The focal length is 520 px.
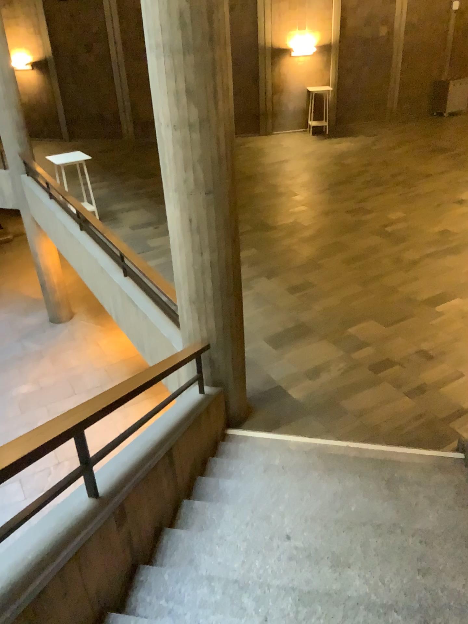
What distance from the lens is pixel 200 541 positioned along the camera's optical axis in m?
2.70

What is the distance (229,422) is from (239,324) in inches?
35.6

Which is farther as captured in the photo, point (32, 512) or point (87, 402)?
point (87, 402)

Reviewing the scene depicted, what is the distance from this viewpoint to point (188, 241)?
12.4 ft

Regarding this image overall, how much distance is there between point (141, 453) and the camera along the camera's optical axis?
8.87ft

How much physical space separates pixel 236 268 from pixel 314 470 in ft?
5.26

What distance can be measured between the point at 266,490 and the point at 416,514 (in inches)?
35.7

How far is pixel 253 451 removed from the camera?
13.2 ft

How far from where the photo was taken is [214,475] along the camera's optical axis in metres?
3.54

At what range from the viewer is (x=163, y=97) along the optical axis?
3293 mm

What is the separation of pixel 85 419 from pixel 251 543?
123 centimetres

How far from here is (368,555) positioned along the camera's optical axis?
2645mm

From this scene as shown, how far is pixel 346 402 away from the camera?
498 centimetres

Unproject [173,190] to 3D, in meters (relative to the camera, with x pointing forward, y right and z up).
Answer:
(3.63, -0.42, 0.80)

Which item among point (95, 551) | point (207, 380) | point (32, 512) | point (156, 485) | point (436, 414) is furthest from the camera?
point (436, 414)

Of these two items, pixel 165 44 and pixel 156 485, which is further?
pixel 165 44

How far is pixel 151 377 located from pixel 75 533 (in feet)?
3.12

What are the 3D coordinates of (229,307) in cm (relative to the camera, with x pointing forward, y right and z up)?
(413, -3, -2)

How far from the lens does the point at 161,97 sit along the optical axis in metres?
3.30

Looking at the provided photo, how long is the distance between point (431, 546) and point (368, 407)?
2.16 m

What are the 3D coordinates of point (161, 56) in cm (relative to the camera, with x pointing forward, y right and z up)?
(316, -44, 151)

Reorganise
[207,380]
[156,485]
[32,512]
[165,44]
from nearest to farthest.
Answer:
[32,512] → [156,485] → [165,44] → [207,380]

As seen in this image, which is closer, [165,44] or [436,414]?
[165,44]
